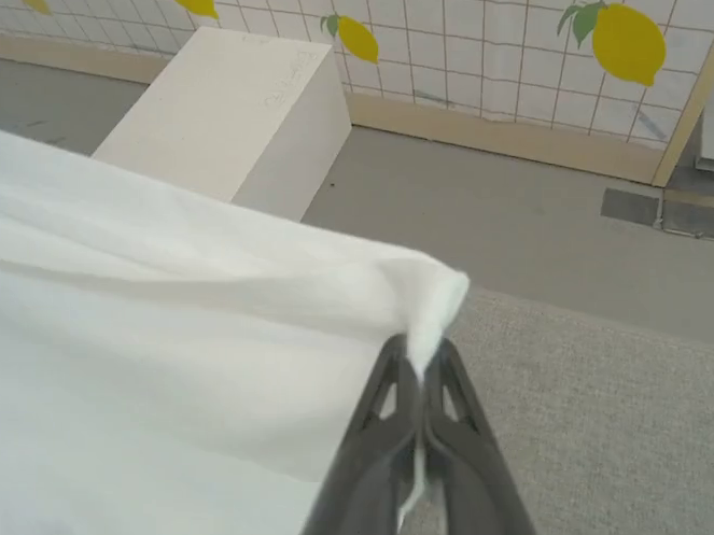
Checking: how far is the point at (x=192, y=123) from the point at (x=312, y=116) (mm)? approximately 159 mm
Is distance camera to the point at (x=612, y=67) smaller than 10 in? nope
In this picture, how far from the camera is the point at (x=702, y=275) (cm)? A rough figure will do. approximately 63 cm
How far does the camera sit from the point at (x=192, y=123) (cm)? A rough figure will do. approximately 71 cm
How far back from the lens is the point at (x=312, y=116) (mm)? approximately 755 mm
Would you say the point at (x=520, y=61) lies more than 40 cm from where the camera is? yep
